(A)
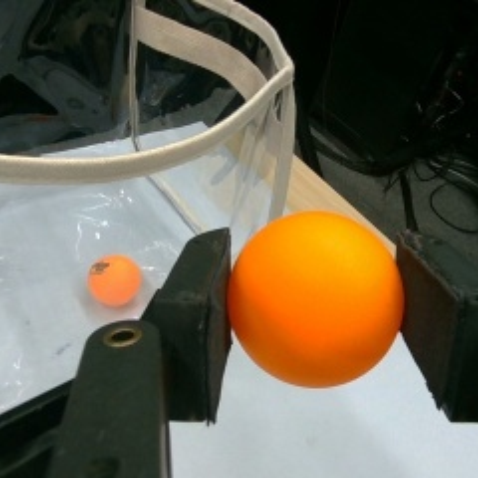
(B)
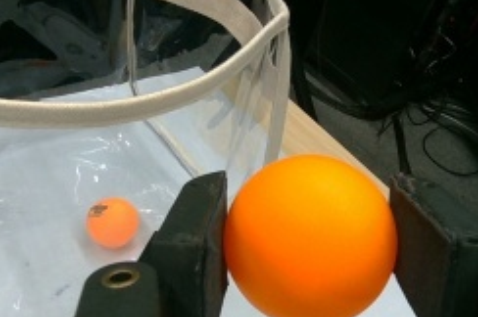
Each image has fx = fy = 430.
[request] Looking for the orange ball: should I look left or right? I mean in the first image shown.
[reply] Left.
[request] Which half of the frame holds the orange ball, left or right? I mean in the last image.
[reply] Left.
